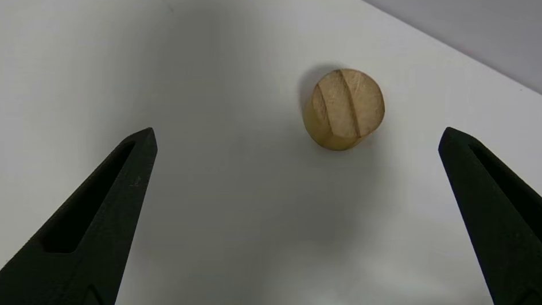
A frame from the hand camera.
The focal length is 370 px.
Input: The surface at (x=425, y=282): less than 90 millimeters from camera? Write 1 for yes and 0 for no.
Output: 0
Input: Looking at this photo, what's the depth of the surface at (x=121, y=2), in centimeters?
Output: approx. 21.1 centimeters
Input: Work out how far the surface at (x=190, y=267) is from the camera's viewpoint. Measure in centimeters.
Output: approx. 17.6 centimeters
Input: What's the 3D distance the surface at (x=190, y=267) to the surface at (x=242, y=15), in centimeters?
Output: approx. 14.1 centimeters
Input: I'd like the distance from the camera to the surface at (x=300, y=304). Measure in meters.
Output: approx. 0.177 meters
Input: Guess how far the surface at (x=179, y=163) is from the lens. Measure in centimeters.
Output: approx. 18.9 centimeters
